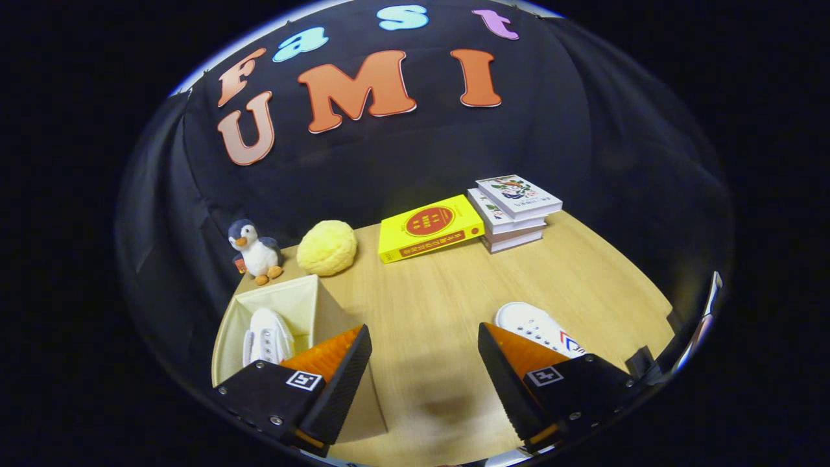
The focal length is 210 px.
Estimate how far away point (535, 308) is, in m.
0.291
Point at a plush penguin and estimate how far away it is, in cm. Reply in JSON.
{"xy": [257, 248], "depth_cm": 47.2}
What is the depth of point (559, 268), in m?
0.385
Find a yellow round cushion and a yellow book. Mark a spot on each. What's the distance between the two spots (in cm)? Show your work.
Yellow round cushion: at (327, 248), depth ≈ 44.9 cm
Yellow book: at (439, 224), depth ≈ 50.7 cm
Offset across the image ≈ 26.4 cm
Depth offset = 50.7 - 44.9 = 5.8 cm
Straight-line distance = √(offset across the image² + depth offset²) = √(26.4² + 5.8²) = 27.0 cm
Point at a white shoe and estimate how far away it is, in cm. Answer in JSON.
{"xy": [520, 318], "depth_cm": 28.4}
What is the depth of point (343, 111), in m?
0.501
